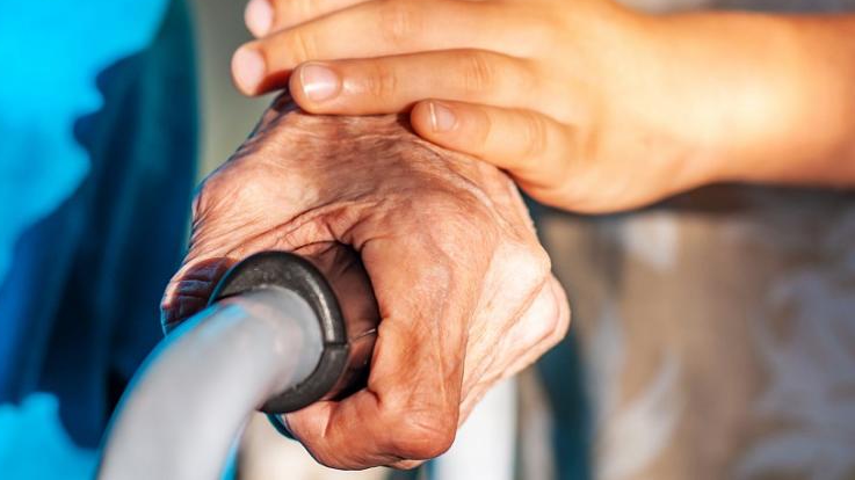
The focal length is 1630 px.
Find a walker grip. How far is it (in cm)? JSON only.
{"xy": [333, 317], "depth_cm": 41.2}
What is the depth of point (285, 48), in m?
0.53
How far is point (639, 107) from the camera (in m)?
0.57
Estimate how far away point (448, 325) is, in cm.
44.8
